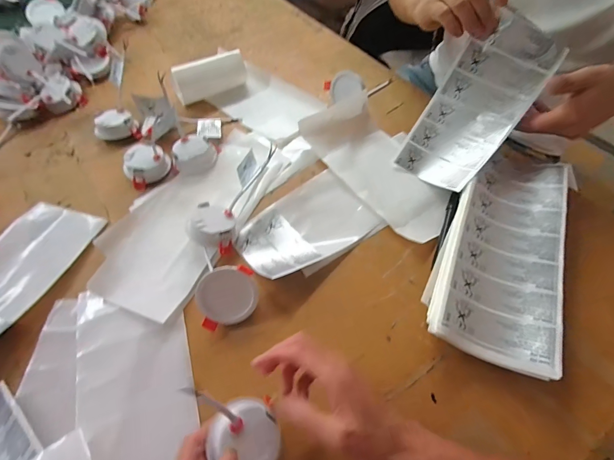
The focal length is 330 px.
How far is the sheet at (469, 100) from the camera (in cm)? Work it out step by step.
Endpoints: (530, 20), (414, 175)
True size ≈ 28.7 cm
Apparent size = √((530 - 414)² + (175 - 20)²) = 194 px
Depth = focal length × true size / apparent size = 330 × 28.7 / 194 = 48.8 cm
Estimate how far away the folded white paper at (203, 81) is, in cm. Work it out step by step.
Endpoints: (173, 88), (245, 66)
True size ≈ 14.1 cm
Apparent size = √((245 - 173)² + (88 - 66)²) = 75 px
Depth = focal length × true size / apparent size = 330 × 14.1 / 75 = 62.0 cm
